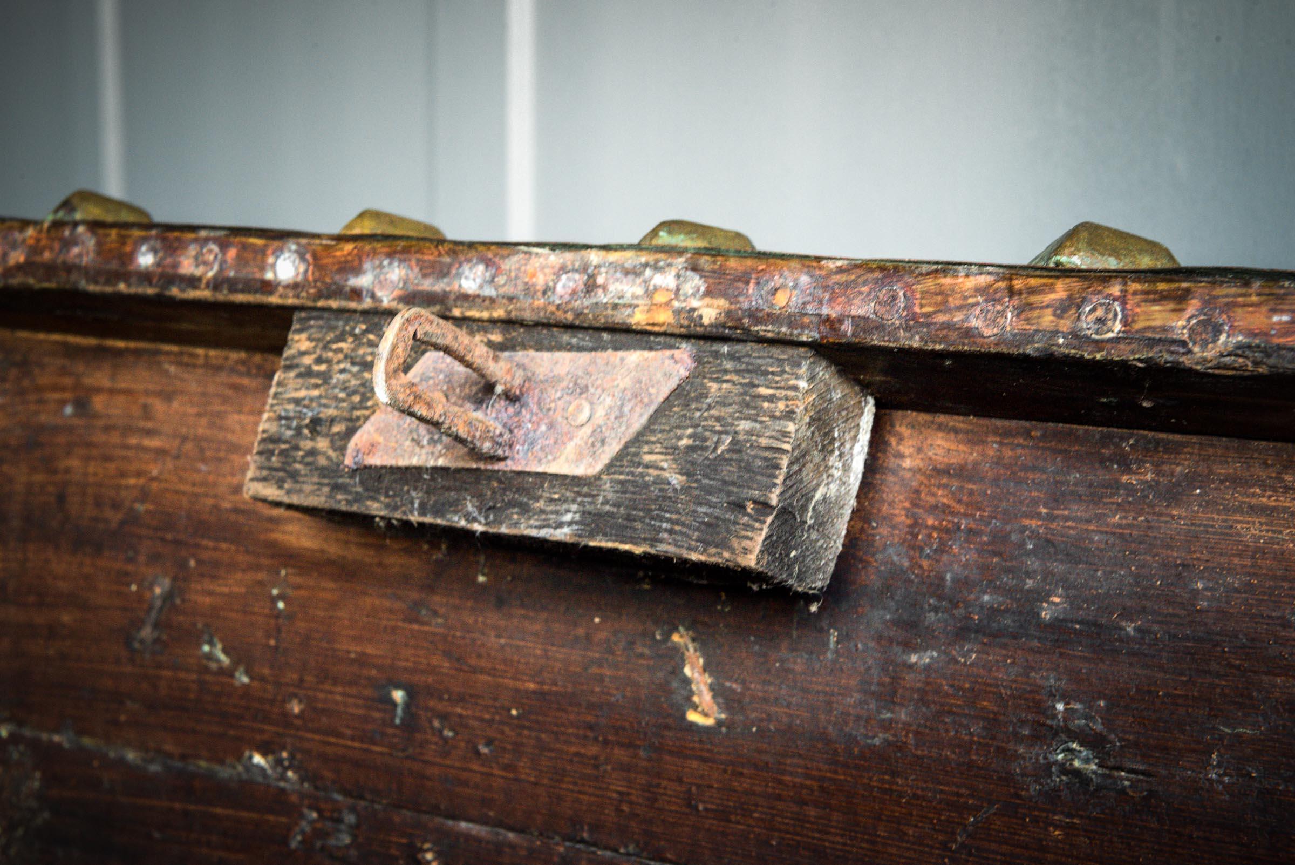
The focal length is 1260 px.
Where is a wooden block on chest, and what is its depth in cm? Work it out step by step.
Location: (651, 499)
Opposite edges: (262, 426), (858, 478)
Apparent size = sqrt((858 - 262)^2 + (478 - 426)^2) = 598 px
Actual size ≈ 18.3 cm
Depth = focal length * actual size / apparent size = 1260 * 18.3 / 598 = 38.6 cm
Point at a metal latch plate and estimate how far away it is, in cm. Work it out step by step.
Location: (540, 418)
Opposite edges: (348, 444), (683, 379)
Apparent size = sqrt((683 - 348)^2 + (444 - 379)^2) = 341 px
Actual size ≈ 10.7 cm
Depth = focal length * actual size / apparent size = 1260 * 10.7 / 341 = 39.5 cm
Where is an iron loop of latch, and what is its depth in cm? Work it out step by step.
Location: (437, 401)
Opposite edges: (385, 332), (513, 439)
Apparent size = sqrt((513 - 385)^2 + (439 - 332)^2) = 167 px
Actual size ≈ 5.0 cm
Depth = focal length * actual size / apparent size = 1260 * 5.0 / 167 = 37.7 cm
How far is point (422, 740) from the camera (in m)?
0.47
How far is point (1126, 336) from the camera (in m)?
0.34
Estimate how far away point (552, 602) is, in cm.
45.5
